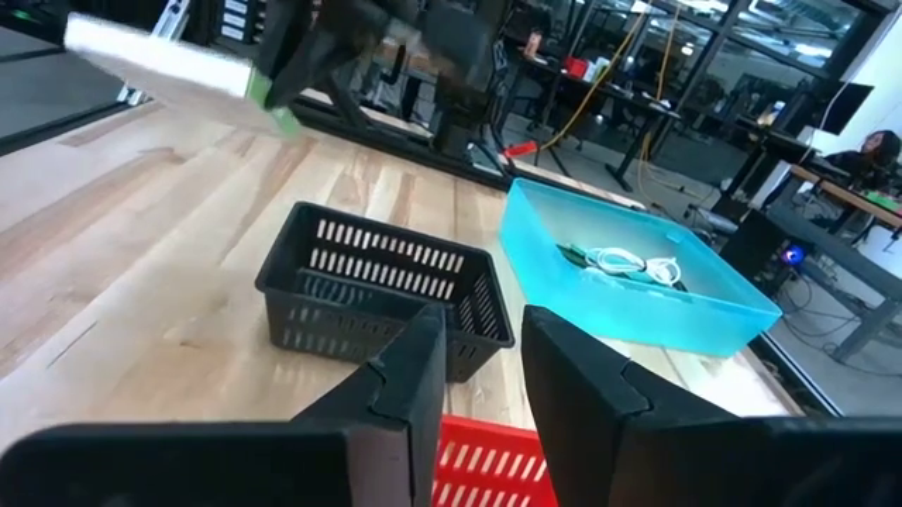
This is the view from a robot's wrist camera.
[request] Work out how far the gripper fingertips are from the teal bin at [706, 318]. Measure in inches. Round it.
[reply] Approximately 16 in
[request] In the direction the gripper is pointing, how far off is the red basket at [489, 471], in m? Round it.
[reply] Approximately 0.07 m
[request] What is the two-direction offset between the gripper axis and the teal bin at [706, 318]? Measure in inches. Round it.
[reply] Right 9 in, then down 6 in
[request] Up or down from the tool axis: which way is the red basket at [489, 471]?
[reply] Down
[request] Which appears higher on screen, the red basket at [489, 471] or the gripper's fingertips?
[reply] The gripper's fingertips
